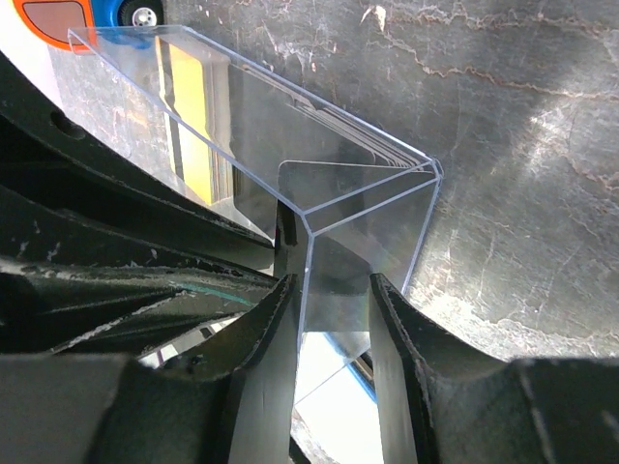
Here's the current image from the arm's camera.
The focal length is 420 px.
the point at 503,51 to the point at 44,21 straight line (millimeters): 251
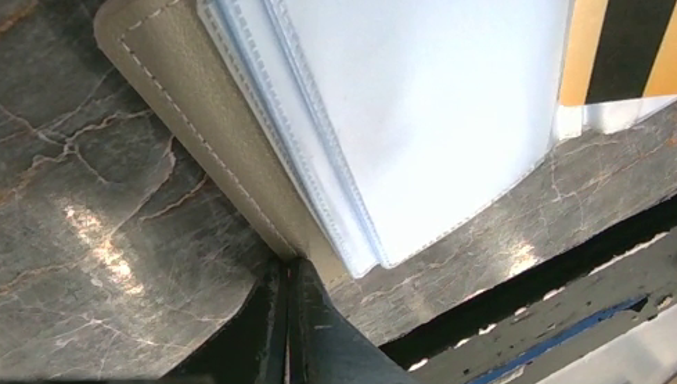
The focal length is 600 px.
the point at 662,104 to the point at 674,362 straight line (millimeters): 440
